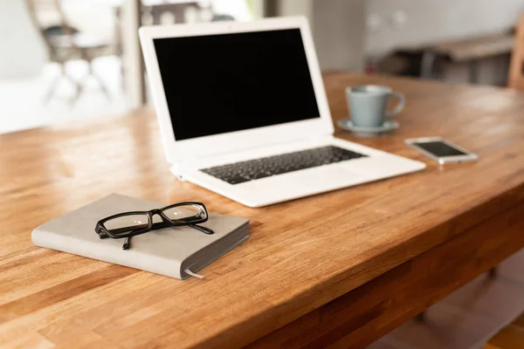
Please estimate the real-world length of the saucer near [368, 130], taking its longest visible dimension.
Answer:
0.10 metres.
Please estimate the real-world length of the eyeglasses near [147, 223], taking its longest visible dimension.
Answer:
0.14 metres.
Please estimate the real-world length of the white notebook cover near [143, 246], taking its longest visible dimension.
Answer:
0.25 metres.
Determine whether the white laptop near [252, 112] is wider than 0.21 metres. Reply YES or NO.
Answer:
YES.
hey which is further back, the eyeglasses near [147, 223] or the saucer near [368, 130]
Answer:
The saucer.
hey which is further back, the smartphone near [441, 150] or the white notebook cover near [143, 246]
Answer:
The smartphone.
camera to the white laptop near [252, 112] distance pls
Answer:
1.49 metres.
